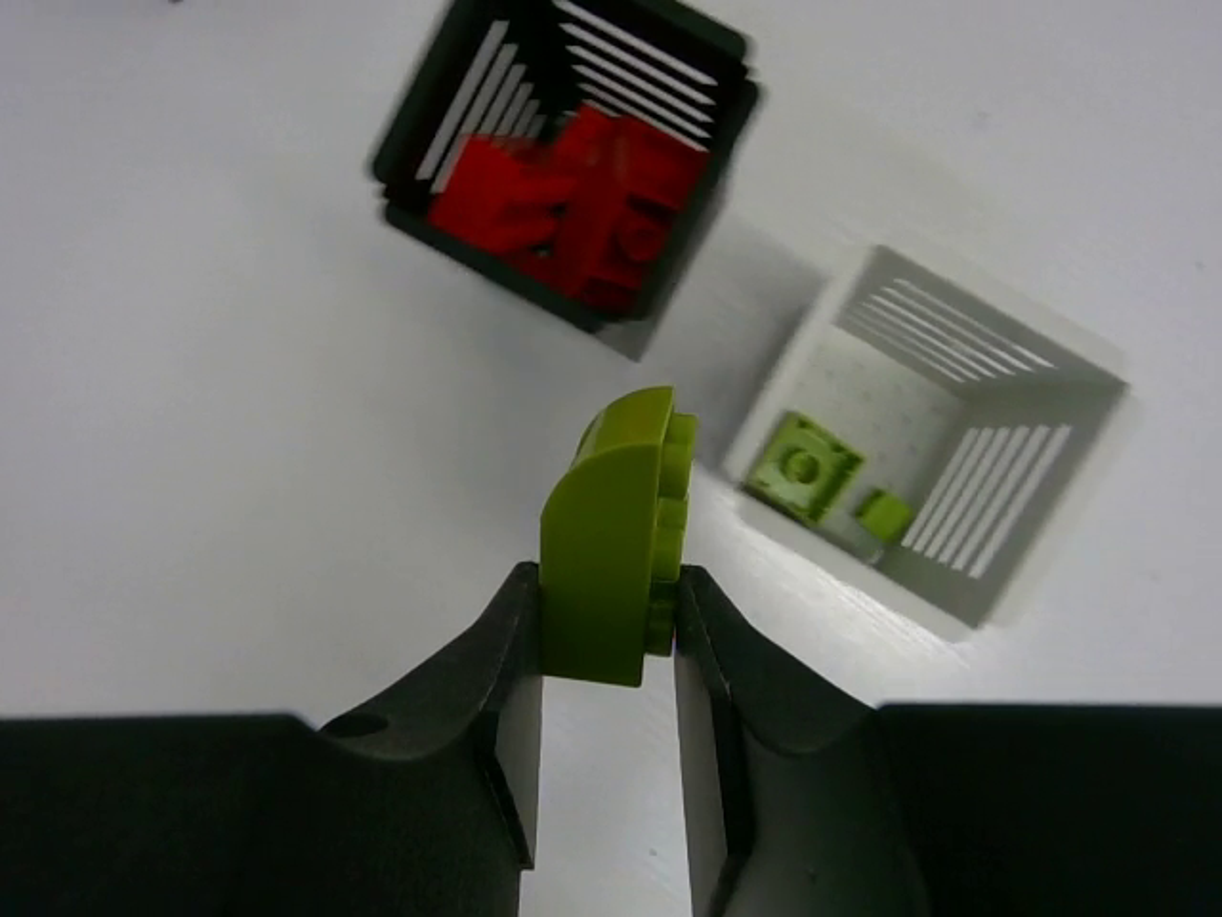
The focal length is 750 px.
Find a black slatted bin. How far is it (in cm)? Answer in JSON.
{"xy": [506, 67], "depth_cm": 22.8}
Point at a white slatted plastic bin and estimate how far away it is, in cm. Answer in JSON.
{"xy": [978, 400], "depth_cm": 28.0}
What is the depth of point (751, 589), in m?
0.303
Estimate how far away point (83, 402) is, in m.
0.317
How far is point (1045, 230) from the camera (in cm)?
29.0
